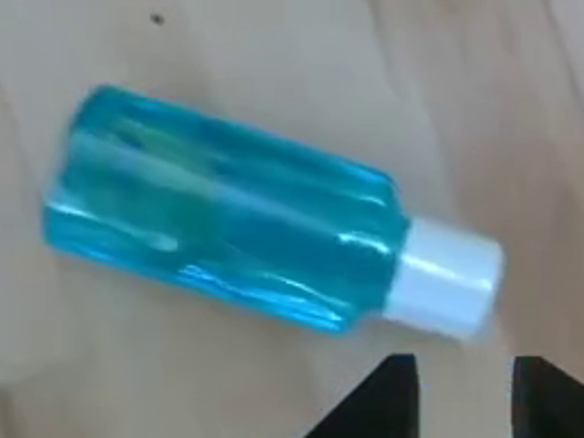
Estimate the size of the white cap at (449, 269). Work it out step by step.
Physical size ≈ 2.1 cm
Opposite edges: (431, 330), (461, 230)
Apparent size = √((461 − 431)² + (330 − 230)²) = 104 px
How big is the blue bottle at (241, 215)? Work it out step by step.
Physical size ≈ 8.7 cm
Opposite edges: (64, 161), (494, 293)
Apparent size = √((494 − 64)² + (293 − 161)²) = 450 px
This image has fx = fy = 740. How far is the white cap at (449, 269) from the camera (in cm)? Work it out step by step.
Depth = focal length × physical size ÷ apparent size = 740 × 2.1 ÷ 104 = 14.9 cm
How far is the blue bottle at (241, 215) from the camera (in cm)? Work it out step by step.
Depth = focal length × physical size ÷ apparent size = 740 × 8.7 ÷ 450 = 14.3 cm
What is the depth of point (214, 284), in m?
0.148
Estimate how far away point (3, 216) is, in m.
0.160
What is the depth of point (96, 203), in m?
0.142
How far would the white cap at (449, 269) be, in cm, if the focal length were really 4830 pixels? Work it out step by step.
Depth = focal length × physical size ÷ apparent size = 4830 × 2.1 ÷ 104 = 97.5 cm
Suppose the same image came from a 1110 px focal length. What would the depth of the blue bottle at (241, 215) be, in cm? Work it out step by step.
Depth = focal length × physical size ÷ apparent size = 1110 × 8.7 ÷ 450 = 21.5 cm
